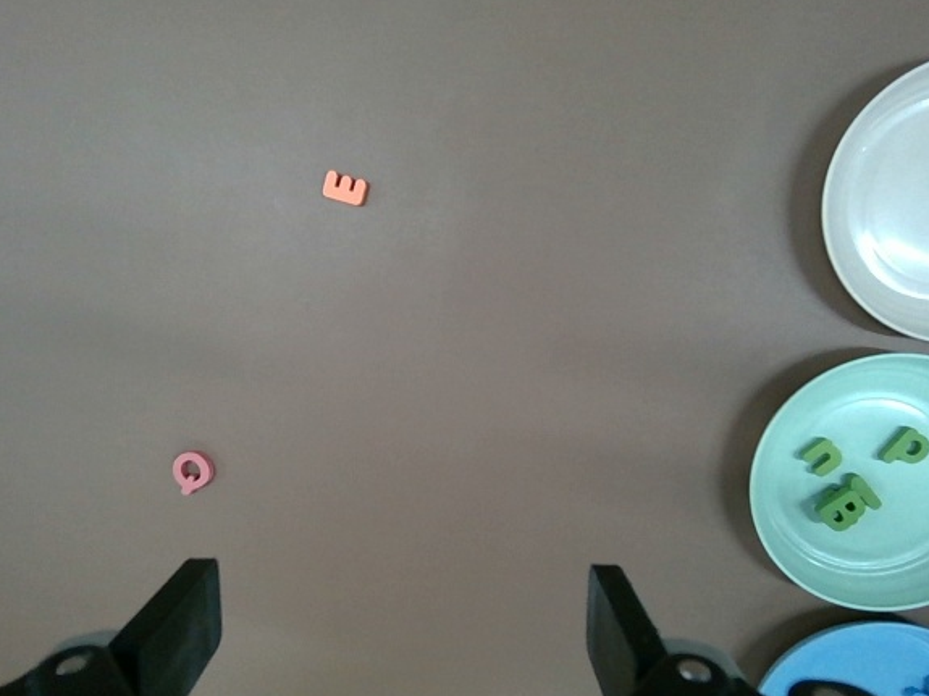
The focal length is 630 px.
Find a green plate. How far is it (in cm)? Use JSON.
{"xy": [889, 561], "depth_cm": 48.3}
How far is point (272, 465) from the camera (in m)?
0.528
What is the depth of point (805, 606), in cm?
50.2
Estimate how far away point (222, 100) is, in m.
0.489
